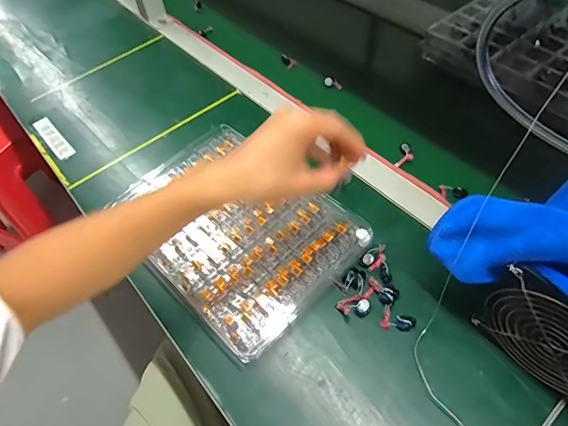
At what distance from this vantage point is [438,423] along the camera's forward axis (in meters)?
0.35

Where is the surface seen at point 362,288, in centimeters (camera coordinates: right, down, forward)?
(8.4, 8.1, 43.1)

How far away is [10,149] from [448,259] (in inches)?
43.11

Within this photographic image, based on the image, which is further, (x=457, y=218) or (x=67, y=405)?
(x=67, y=405)

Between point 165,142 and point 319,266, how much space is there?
12.93 inches

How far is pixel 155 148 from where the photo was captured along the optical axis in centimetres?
60.9

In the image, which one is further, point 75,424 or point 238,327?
point 75,424

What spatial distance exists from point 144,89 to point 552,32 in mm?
679

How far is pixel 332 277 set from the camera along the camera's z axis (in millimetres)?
433

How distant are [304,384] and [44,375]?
1.05 m

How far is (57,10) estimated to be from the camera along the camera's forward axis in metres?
0.87

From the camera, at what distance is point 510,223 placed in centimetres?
31.2

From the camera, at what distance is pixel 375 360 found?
1.286 feet

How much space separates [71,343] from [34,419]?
20.3cm

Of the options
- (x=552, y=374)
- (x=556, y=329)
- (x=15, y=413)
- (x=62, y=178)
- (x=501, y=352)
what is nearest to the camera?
(x=556, y=329)

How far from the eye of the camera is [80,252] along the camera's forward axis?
0.34 m

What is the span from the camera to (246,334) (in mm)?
397

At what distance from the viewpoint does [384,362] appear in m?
0.39

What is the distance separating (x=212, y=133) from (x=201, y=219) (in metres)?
0.14

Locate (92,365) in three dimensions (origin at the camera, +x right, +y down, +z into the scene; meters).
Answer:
(-0.561, 0.447, 1.179)

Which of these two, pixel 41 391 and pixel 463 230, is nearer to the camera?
pixel 463 230

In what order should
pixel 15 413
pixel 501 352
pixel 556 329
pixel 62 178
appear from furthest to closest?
pixel 15 413
pixel 62 178
pixel 501 352
pixel 556 329

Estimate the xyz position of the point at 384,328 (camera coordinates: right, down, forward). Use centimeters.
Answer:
(10.2, 11.7, 40.6)
